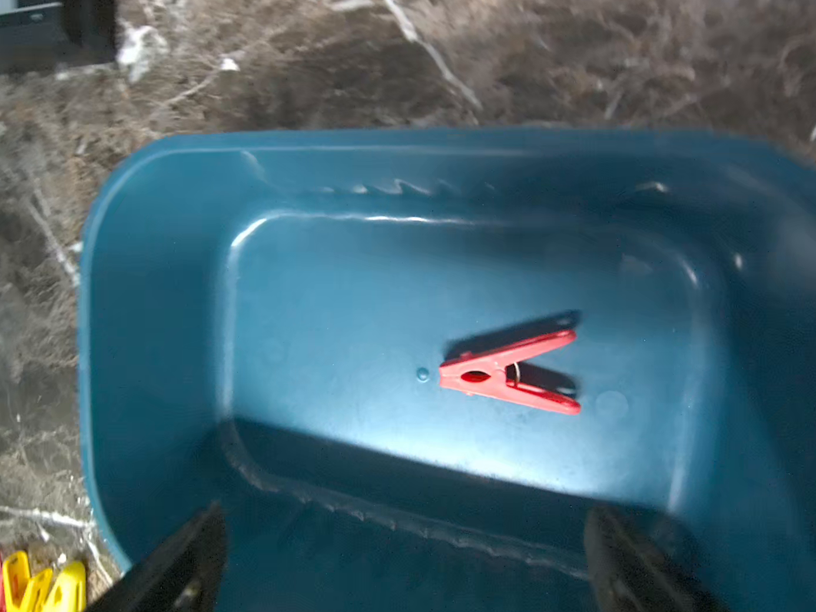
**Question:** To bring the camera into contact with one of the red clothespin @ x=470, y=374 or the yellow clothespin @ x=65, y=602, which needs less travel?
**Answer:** the red clothespin

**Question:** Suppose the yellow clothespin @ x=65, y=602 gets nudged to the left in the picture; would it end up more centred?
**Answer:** no

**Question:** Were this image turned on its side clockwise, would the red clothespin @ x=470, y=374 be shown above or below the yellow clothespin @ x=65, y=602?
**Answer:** below

